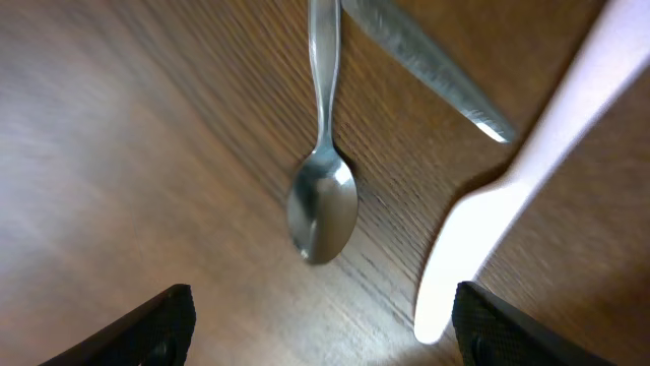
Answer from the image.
Prompt: Sideways, where's the knife blade at (427, 66) compared to the fingertips?
a. left by 35 mm
b. right by 35 mm
Response: b

Prompt: Along the tool's pointing axis, how far past the tip is the small metal spoon at (324, 203)?
a. 91 mm
b. 43 mm
Response: b

Prompt: Measure the sideways offset of the white plastic utensil at (508, 193) from the jaws.
a. right by 70 mm
b. left by 70 mm
Response: a

Prompt: need to line up on the small metal spoon at (324, 203), how much each way
Give it in millimetres.
Response: right by 0 mm / up by 8 mm

Prompt: Where does the knife blade at (427, 66) lie vertically with respect to the gripper's line of approach, according to the wrist camera?
a. up by 59 mm
b. down by 59 mm
Response: a

Prompt: fingertips to the white plastic utensil at (508, 193), forward component along the approach axis only?
a. 39 mm
b. 19 mm
c. 13 mm
d. 27 mm
Response: a

Prompt: Would the hand remain short of the knife blade at (427, 66) following a 70 mm forward move along its axis?
a. No
b. Yes
Response: a

